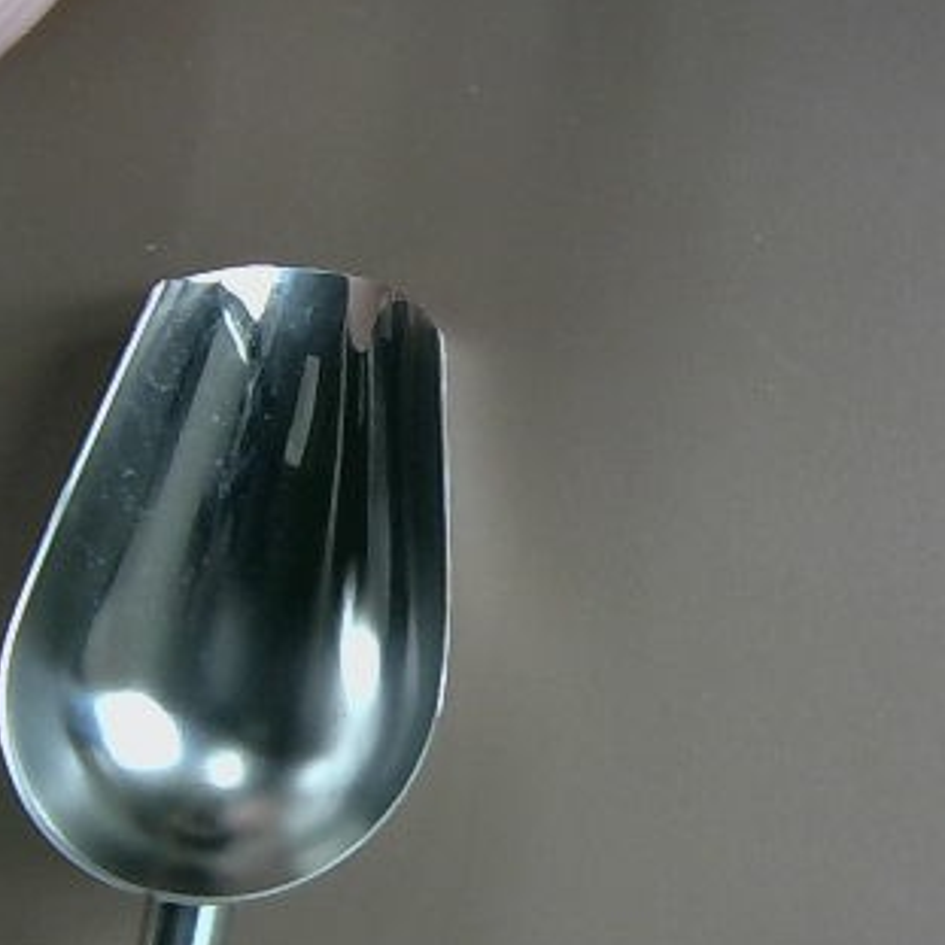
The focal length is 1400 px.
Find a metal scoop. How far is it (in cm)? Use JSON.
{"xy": [232, 624], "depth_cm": 32.8}
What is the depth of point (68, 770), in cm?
31.1
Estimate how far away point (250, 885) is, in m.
0.305
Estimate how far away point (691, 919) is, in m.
0.346
